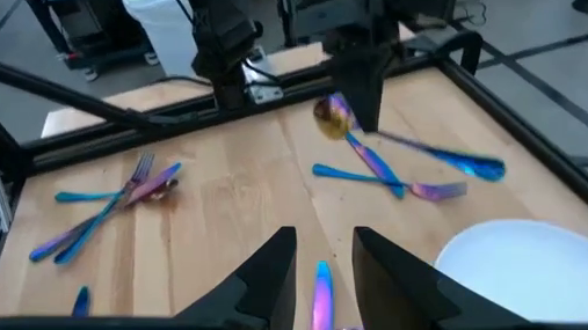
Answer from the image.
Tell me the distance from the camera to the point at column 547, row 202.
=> ~445 millimeters
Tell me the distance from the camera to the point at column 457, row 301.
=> ~63 millimeters
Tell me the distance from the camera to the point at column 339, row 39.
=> ~318 millimeters
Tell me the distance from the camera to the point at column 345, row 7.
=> ~263 millimeters
